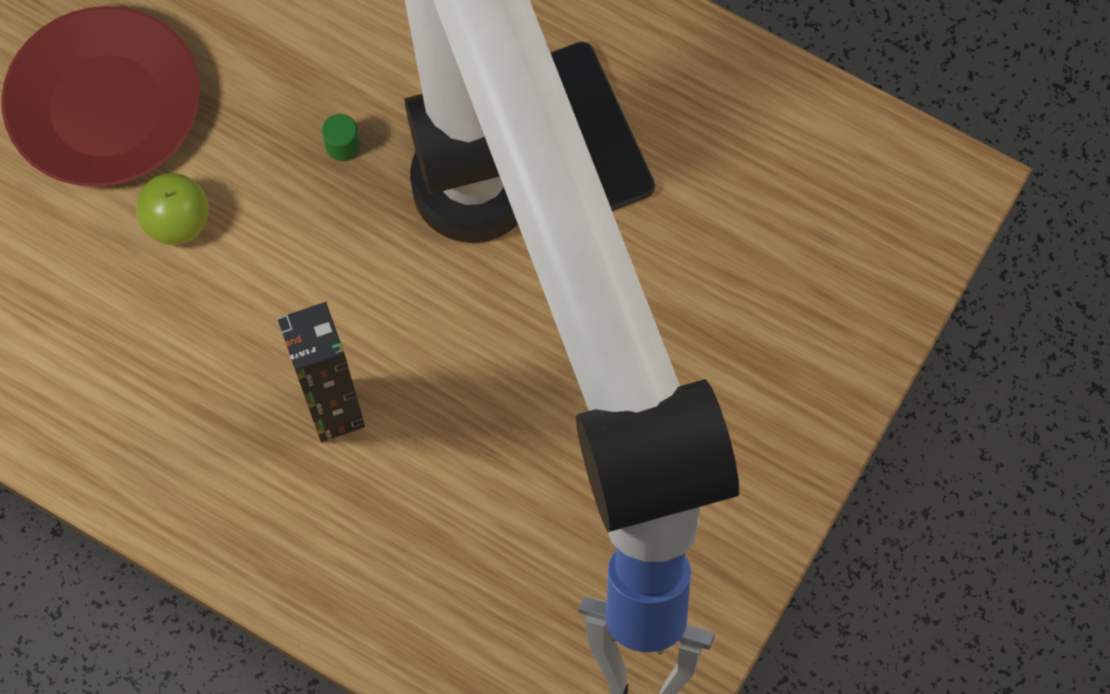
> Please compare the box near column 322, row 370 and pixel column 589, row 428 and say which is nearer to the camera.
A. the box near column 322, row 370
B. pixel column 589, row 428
B
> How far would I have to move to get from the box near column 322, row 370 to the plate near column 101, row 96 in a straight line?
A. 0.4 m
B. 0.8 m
A
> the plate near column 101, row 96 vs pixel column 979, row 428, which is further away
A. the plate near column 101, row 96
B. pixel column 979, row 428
B
